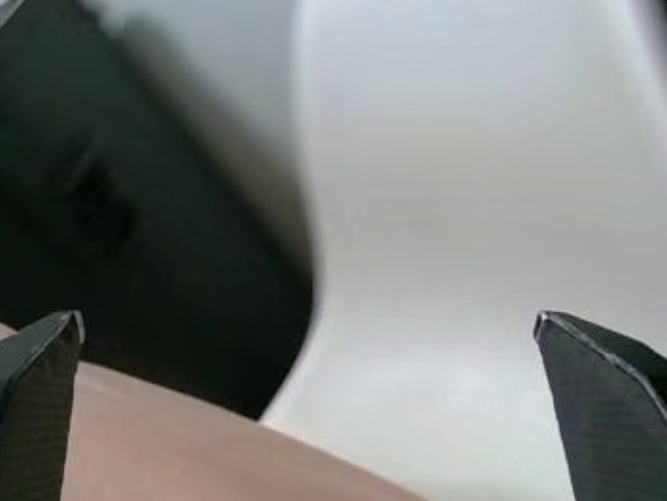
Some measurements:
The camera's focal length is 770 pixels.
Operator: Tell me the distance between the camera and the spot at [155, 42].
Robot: 0.927 m.
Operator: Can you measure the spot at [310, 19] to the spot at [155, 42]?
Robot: 0.393 m.
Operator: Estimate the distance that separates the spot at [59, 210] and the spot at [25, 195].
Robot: 0.044 m.
